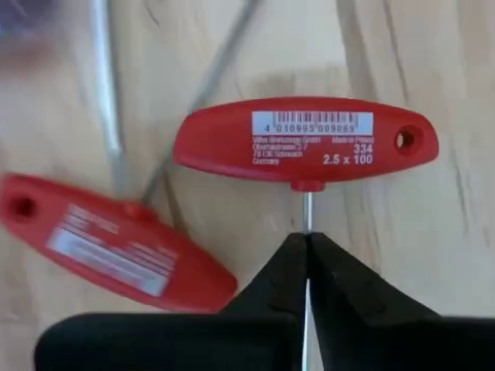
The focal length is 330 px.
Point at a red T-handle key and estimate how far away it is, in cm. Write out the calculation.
Location: (305, 140)
Opposite edges: (174, 144), (437, 144)
Span in the image = 437 - 174 = 263 px
Real span ~ 7.4 cm
Depth = focal length * real span / span in the image = 330 * 7.4 / 263 = 9.3 cm
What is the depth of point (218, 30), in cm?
11.3
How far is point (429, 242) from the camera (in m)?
0.12
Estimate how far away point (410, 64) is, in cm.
11.9
